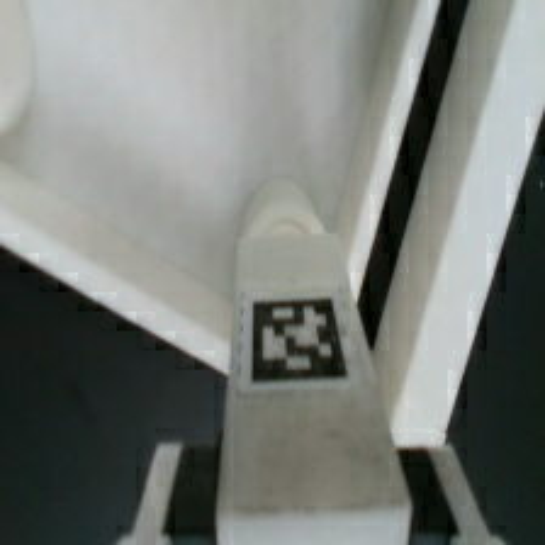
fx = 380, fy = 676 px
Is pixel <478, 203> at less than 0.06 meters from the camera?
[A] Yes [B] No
[B]
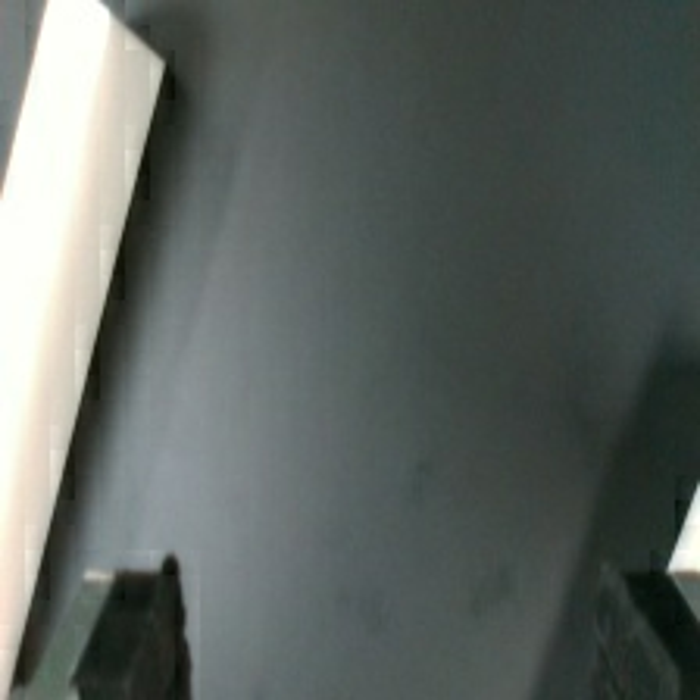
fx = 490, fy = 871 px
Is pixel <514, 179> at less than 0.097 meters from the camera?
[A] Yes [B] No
[B]
